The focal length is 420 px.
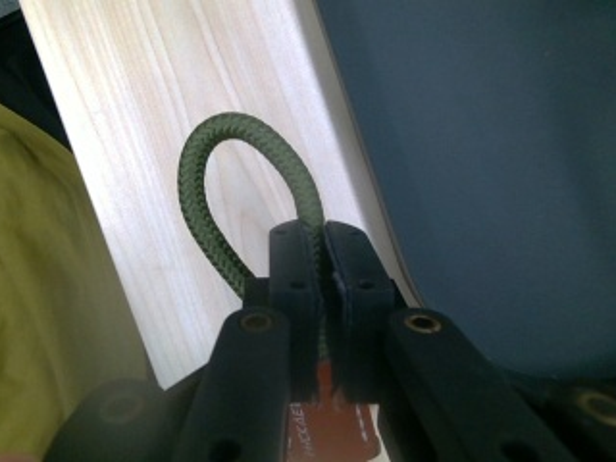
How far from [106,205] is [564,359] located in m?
0.222

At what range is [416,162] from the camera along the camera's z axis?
191 mm

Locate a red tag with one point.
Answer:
(332,428)

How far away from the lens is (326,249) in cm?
10.2

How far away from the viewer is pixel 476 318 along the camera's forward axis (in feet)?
0.630

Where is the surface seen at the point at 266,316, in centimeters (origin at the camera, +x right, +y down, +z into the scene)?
(-0.7, 1.5, 7.2)

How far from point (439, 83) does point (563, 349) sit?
0.128 meters

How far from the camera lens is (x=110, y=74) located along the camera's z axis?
0.196 m

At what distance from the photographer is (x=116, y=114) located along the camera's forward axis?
196 millimetres

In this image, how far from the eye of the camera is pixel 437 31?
188 millimetres

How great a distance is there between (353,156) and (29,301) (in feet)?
0.640

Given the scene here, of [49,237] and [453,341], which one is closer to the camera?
[453,341]

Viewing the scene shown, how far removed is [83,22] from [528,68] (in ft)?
0.677

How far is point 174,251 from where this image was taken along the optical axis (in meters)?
0.198

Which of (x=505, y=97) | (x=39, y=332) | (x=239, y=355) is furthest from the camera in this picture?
(x=39, y=332)

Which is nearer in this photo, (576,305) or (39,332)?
(576,305)

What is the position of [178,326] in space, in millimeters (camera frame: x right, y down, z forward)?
(-64, 47, 200)

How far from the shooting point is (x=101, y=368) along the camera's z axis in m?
0.246
